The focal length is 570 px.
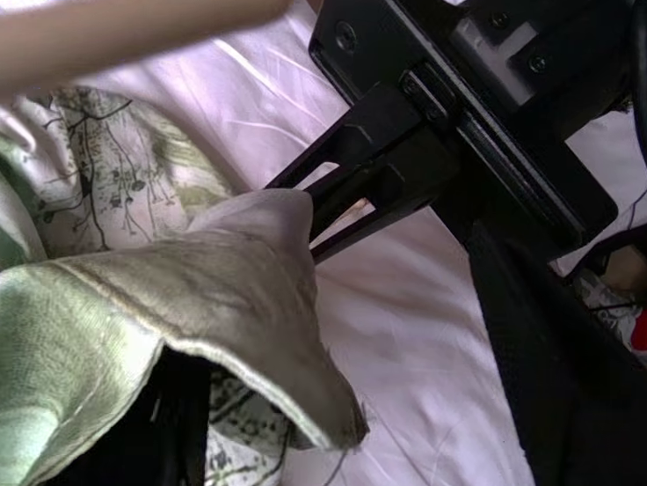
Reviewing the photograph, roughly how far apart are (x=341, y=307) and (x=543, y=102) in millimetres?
246

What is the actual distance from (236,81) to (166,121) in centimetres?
7.4

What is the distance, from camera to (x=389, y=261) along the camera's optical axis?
0.434 m

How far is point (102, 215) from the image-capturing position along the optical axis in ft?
1.154

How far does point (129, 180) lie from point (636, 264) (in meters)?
1.408

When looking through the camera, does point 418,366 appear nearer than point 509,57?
No

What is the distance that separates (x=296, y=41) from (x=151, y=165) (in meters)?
0.185

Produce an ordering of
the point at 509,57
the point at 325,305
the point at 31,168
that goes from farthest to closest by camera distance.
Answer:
the point at 325,305 > the point at 31,168 > the point at 509,57

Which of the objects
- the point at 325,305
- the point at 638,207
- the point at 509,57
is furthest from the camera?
the point at 638,207

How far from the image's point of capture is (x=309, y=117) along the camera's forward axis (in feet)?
1.512

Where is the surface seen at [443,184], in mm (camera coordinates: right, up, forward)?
(38, 19, 189)

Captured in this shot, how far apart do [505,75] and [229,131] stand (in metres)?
0.273

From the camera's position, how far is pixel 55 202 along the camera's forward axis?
0.321 meters

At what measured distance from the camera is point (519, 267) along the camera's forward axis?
11.6 cm

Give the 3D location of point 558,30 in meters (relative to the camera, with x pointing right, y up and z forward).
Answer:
(0.072, 0.065, 0.181)

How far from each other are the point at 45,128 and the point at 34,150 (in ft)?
0.057

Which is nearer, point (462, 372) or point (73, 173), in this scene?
point (73, 173)

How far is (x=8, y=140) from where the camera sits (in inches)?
11.80

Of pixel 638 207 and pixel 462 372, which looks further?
pixel 638 207

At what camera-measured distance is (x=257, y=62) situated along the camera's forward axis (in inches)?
17.88

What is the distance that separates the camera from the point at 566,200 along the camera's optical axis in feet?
0.599

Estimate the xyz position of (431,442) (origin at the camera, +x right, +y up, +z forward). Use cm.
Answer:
(7.4, -13.9, 39.6)

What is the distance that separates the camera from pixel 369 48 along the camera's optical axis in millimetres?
204
